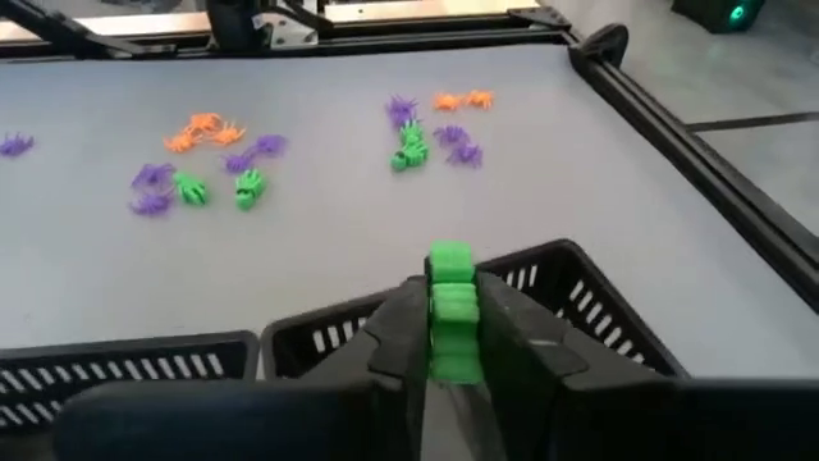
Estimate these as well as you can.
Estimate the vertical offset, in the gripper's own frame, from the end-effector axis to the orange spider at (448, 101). You'd move 0.031 meters up.
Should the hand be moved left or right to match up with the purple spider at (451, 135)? Right, judging by the image.
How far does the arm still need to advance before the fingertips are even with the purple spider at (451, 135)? Something like 0.271 meters.
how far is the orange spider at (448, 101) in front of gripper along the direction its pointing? Around 0.320 meters forward.
